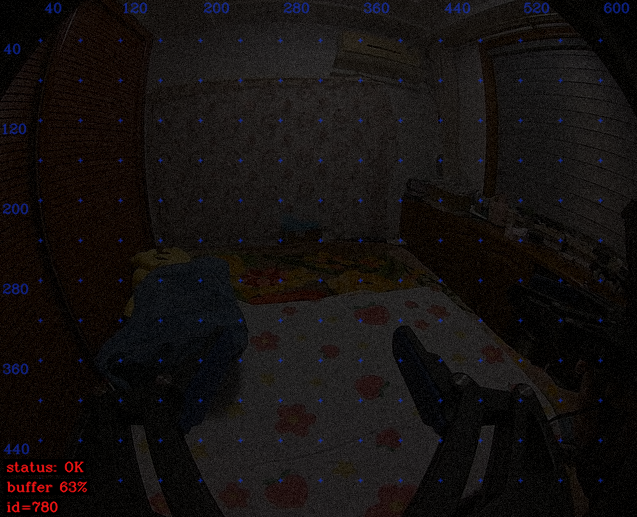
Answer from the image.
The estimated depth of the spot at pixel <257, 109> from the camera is 165.4 centimeters.
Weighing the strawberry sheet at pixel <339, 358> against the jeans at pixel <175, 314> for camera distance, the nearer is the jeans.
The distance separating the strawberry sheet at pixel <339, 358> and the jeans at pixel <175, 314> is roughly 25.4 centimeters.
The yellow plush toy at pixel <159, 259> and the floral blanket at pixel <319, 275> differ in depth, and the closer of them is the yellow plush toy.
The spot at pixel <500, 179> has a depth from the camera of 143.5 centimeters.
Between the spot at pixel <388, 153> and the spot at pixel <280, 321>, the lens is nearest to the spot at pixel <280, 321>.
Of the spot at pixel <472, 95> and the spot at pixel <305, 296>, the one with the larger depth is the spot at pixel <472, 95>.
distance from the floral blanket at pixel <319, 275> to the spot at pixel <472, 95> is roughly 206.7 centimeters
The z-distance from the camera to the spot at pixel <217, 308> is 33.3 centimeters.
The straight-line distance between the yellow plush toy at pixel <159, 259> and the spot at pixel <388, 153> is 196.6 centimeters.
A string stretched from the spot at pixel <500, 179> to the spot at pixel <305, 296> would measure 176.7 centimeters.
